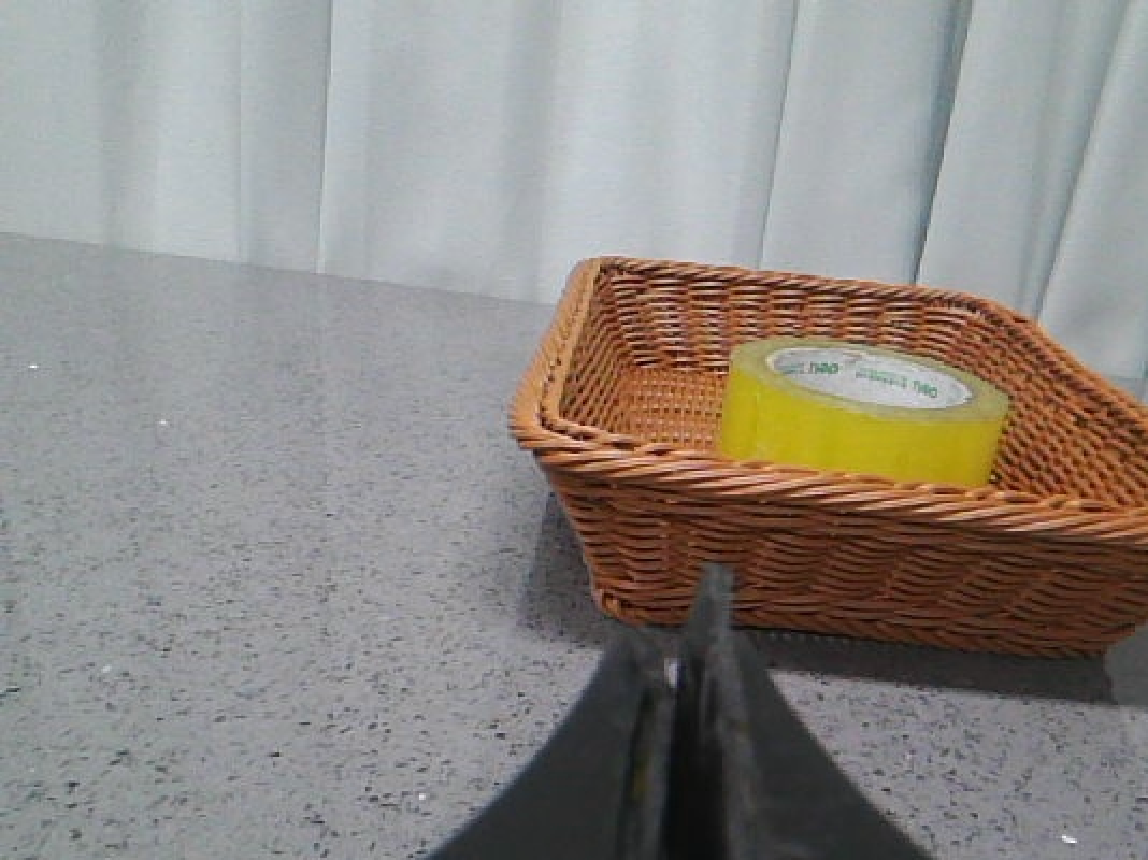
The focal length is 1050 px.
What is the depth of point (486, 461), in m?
0.460
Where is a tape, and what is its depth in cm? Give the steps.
Location: (820, 403)
Endpoints: (724, 391), (1001, 428)
Apparent size = sqrt((1001 - 724)^2 + (428 - 391)^2) = 279 px
Physical size ≈ 10.6 cm
Distance from the camera = focal length * physical size / apparent size = 1050 * 10.6 / 279 = 39.9 cm
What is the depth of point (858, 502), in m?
0.293
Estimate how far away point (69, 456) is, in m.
0.411
